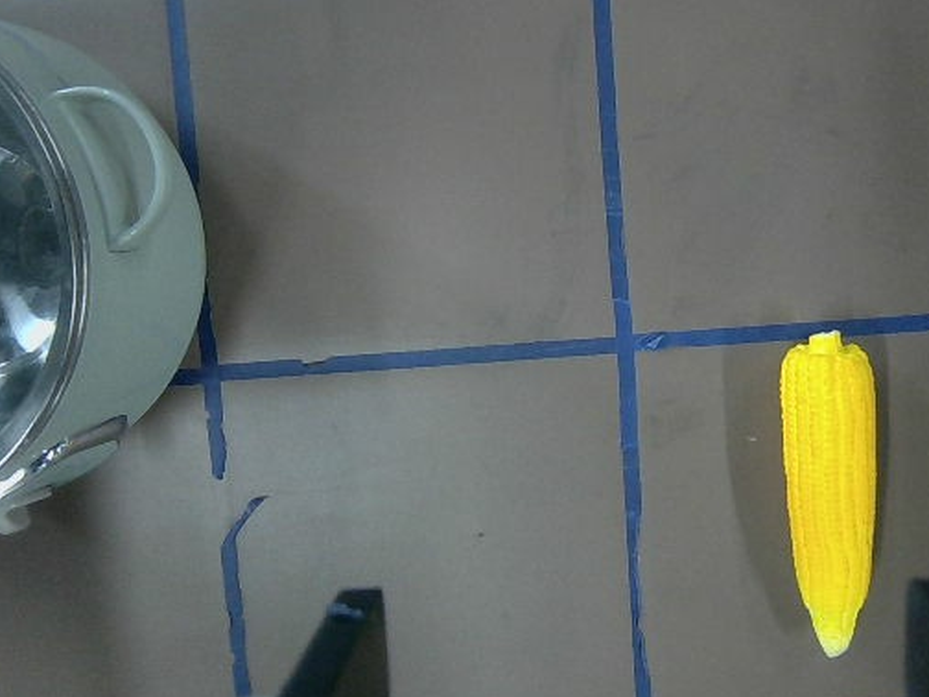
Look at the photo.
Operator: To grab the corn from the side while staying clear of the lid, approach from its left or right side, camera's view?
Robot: right
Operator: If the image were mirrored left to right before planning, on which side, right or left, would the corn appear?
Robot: left
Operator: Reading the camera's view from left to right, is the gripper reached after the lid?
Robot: yes
